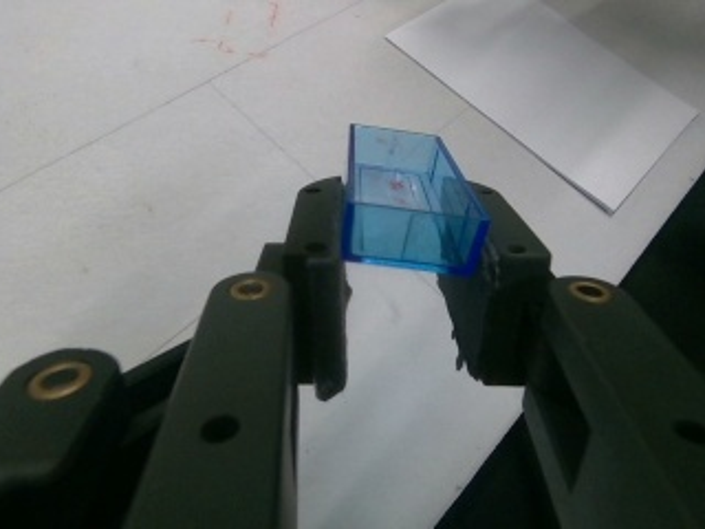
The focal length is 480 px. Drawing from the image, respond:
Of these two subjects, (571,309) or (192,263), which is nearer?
(571,309)

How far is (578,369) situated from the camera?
0.067 metres

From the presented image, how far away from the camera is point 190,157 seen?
8.15 inches

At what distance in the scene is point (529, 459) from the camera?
0.551 feet

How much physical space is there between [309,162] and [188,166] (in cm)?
5.2

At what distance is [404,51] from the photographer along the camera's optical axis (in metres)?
0.255

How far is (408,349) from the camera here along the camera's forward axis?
0.594 ft

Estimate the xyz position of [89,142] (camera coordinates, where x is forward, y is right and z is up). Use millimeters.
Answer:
(203, -111, 52)

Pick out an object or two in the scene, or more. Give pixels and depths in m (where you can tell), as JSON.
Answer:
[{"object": "clear blue plastic cap", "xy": [404, 208]}, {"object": "white table", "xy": [60, 142], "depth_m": 0.201}]

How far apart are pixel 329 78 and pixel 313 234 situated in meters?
0.173

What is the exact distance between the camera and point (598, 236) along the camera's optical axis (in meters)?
0.217

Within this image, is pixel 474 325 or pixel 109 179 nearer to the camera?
pixel 474 325

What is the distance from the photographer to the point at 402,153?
0.129m

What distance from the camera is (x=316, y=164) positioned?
215mm

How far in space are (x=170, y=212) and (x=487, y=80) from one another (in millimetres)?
176

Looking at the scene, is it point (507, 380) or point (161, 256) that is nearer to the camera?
point (507, 380)

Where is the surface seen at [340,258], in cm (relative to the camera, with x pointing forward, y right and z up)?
(8.7, -0.2, 0.1)

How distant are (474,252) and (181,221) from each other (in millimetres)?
136
